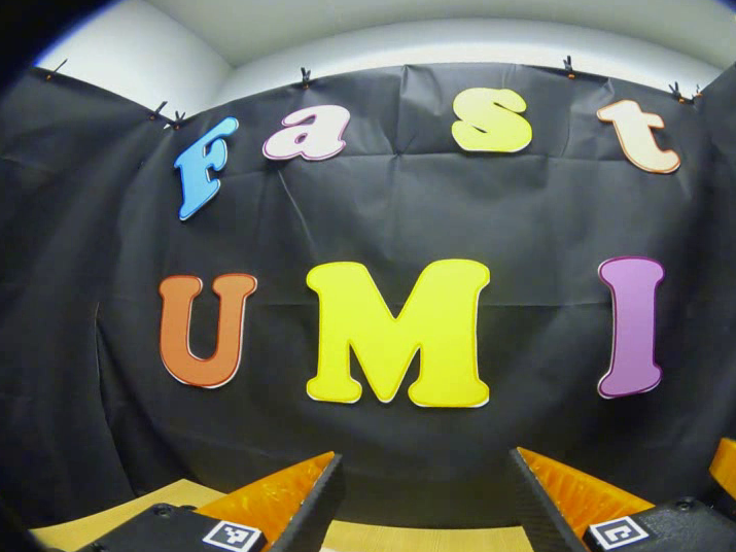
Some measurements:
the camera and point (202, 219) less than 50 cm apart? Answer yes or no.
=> no
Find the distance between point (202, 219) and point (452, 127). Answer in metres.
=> 0.609 m
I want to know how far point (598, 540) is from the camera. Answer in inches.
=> 1.5 in
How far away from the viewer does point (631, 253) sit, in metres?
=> 0.445 m
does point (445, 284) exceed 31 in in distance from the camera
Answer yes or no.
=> no
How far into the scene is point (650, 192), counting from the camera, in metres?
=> 0.449 m
